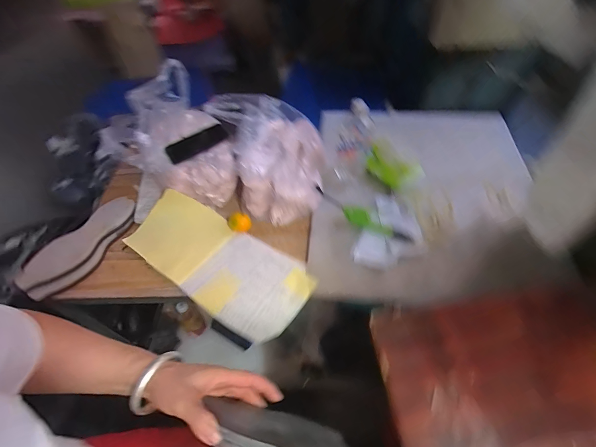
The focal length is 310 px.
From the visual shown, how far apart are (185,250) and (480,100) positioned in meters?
1.605

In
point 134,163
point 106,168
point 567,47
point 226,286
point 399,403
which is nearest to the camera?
point 399,403

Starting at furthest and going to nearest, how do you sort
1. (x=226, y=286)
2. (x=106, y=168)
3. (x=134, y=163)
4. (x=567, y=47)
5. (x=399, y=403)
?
(x=106, y=168)
(x=134, y=163)
(x=226, y=286)
(x=567, y=47)
(x=399, y=403)

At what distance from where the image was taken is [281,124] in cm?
89.3

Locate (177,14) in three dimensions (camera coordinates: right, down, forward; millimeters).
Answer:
(-863, -1497, 2203)

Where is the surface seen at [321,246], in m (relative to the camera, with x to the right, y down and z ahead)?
(0.057, 0.054, 0.739)

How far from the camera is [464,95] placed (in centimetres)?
157.5

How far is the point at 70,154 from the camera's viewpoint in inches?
66.09

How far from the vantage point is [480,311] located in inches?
17.32

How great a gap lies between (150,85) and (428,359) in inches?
31.05

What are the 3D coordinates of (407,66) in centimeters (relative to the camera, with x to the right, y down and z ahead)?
(57.4, -82.4, 161.4)

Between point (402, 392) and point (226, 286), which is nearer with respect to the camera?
point (402, 392)

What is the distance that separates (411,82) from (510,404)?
1658 mm

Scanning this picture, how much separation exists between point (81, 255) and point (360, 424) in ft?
3.248

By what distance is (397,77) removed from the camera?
5.520 feet

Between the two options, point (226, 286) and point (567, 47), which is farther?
point (226, 286)

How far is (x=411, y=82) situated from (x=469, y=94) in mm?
296

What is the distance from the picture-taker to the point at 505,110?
60.59 inches

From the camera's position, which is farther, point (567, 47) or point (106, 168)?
point (106, 168)

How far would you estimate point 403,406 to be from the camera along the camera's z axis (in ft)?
1.226

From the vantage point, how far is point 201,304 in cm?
66.1

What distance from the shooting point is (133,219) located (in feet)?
2.601

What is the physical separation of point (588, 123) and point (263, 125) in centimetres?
69.5
